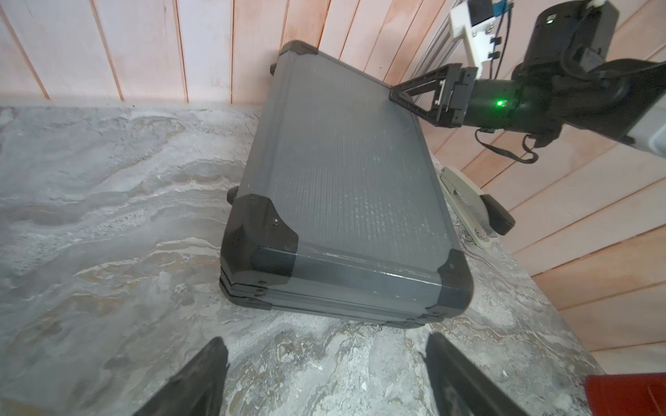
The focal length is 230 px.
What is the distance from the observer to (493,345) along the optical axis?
298 mm

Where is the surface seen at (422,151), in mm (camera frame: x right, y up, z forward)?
(116, 70, 286)

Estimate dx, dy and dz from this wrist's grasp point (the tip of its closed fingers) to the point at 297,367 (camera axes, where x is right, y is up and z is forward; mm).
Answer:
(-27, -78, 112)

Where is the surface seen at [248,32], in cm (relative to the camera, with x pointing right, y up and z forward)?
(-10.9, 23.4, 32.3)

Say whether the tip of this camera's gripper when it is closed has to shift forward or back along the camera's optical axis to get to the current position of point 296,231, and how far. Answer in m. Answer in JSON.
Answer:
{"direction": "forward", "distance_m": 0.065}

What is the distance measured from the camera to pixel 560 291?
433 mm

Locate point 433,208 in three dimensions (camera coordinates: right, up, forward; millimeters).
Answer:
(105, 3, 231)

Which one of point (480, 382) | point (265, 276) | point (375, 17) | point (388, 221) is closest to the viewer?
point (480, 382)

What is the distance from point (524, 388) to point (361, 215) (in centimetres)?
30.7

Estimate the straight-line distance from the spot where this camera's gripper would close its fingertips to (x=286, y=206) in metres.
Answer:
0.096

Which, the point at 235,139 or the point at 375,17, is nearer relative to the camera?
the point at 235,139

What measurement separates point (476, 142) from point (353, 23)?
32.8 centimetres

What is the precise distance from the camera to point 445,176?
428 millimetres

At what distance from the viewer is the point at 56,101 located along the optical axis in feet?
0.883

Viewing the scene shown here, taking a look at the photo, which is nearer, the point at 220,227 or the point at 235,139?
the point at 220,227

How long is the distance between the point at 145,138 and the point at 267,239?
0.235 m

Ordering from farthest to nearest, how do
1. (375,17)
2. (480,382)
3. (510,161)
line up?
(510,161), (375,17), (480,382)

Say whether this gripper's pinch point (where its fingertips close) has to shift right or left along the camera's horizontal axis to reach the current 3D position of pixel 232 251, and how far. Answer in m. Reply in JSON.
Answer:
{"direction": "left", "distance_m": 0.061}

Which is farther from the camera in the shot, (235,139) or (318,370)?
(235,139)

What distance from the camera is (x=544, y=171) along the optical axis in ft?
1.371

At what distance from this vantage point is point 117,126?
0.876 feet

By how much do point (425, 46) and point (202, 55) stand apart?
1.456 ft

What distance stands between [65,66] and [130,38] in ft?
0.248

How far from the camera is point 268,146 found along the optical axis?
192 millimetres

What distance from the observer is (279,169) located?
0.605 ft

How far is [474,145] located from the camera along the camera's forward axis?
1.616 feet

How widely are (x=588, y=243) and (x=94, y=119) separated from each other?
2.404 feet
